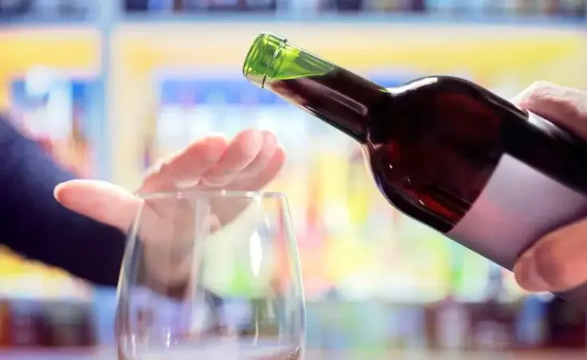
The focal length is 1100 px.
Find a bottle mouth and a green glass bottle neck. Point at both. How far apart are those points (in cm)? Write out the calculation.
Bottle mouth: pixel (261, 57), depth ≈ 59.2 cm
Green glass bottle neck: pixel (313, 85), depth ≈ 59.7 cm
Gap across the image ≈ 3.1 cm
Depth gap = 59.7 - 59.2 = 0.5 cm
Straight-line distance = √(gap across the image² + depth gap²) = √(3.1² + 0.5²) = 3.1 cm
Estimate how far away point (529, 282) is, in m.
0.505
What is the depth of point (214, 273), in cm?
52.1
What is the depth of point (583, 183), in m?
0.533
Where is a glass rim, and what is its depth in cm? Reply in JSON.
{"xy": [209, 194], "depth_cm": 51.4}
